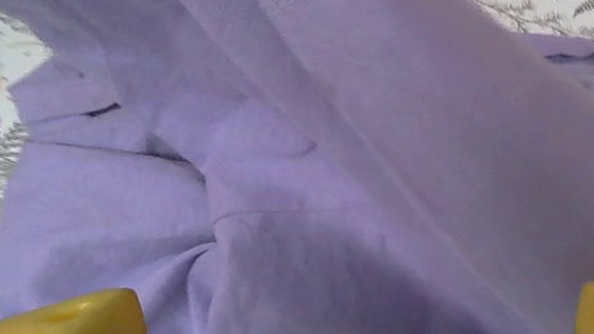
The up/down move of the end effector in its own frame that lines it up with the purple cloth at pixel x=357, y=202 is 3.3 cm down.
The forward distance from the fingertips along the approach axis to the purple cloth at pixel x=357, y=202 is 8.2 cm.
